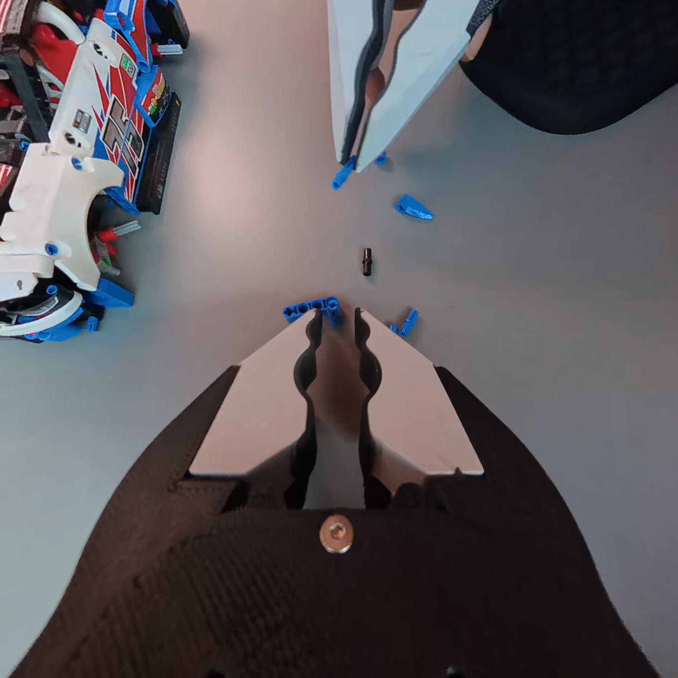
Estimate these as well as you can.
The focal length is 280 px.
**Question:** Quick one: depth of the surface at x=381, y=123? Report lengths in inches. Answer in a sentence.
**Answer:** Seen from the camera, the surface at x=381, y=123 lies at a depth of 5.2 in.

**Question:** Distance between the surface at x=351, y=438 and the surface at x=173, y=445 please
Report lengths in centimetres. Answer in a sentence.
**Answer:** The actual distance between the surface at x=351, y=438 and the surface at x=173, y=445 is close to 9.2 cm.

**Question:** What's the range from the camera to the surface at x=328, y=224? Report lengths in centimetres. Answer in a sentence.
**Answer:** From where the picture was taken, the surface at x=328, y=224 is about 17.8 cm away.

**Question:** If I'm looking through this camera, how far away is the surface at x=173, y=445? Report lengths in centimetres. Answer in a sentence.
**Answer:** The distance between the lens and the surface at x=173, y=445 is 6.9 cm.

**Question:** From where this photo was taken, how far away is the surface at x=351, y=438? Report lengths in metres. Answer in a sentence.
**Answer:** From the viewpoint of this photo, the surface at x=351, y=438 is 0.145 m away.

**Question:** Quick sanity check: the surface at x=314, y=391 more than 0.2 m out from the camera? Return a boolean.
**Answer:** false

